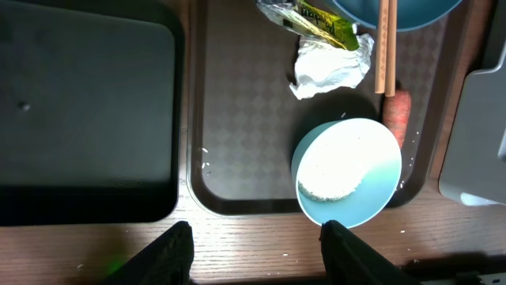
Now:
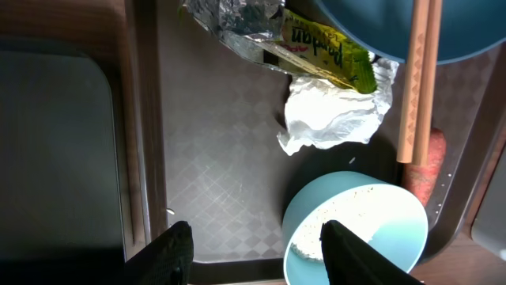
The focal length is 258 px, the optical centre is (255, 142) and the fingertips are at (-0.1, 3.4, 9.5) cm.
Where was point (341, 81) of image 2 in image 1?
[335, 40]
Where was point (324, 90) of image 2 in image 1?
[323, 50]
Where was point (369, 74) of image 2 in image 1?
[354, 39]
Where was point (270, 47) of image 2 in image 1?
[290, 12]
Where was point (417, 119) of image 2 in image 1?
[386, 63]
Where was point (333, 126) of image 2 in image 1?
[329, 78]
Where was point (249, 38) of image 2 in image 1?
[276, 6]
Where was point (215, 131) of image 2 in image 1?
[243, 84]
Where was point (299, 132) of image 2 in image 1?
[305, 82]
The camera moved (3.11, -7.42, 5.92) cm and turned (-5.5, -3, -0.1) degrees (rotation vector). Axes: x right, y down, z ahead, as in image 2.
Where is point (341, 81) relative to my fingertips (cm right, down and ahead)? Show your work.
Same point in image 1: (335, 40)
Lens distortion: small
Corrected for the turn = (335, 40) rotated by (5.5, 3, 0.1) degrees = (354, 8)
Disparity in y = 8 - 81 = -73 px
Pixels from centre = 8 - 142 = -134 px
Depth = (focal length * move down - pixels from centre * move ahead) / disparity = (258 * (-7.42) - (-134) * 5.92) / (-73) = (-1914.36 - (-793.28)) / (-73) = -1121.08 / (-73) = 15.4 cm
Right of the camera = (x - centre x) * depth / focal length = (341 - 255) * 15.4 / 258 = 5.1 cm
Down from the camera = (y - centre y) * depth / focal length = (81 - 142) * 15.4 / 258 = -3.6 cm
From the fingertips = (right, down, depth) - fingertips = (5.1, -3.6, 15.4) - (-0.1, 3.4, 9.5) = (5.2, -7.0, 5.9) cm
Between the fingers? no
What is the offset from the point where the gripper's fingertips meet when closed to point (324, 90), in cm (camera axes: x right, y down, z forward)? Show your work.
Same point in image 1: (323, 50)
Lens distortion: small
Corrected for the turn = (323, 50) rotated by (5.5, 3, 0.1) degrees = (341, 19)
Disparity in y = 19 - 90 = -71 px
Pixels from centre = 19 - 142 = -123 px
Depth = (focal length * move down - pixels from centre * move ahead) / disparity = (258 * (-7.42) - (-123) * 5.92) / (-71) = (-1914.36 - (-728.16)) / (-71) = -1186.2 / (-71) = 16.7 cm
Right of the camera = (x - centre x) * depth / focal length = (324 - 255) * 16.7 / 258 = 4.5 cm
Down from the camera = (y - centre y) * depth / focal length = (90 - 142) * 16.7 / 258 = -3.4 cm
From the fingertips = (right, down, depth) - fingertips = (4.5, -3.4, 16.7) - (-0.1, 3.4, 9.5) = (4.6, -6.8, 7.2) cm
Between the fingers? no
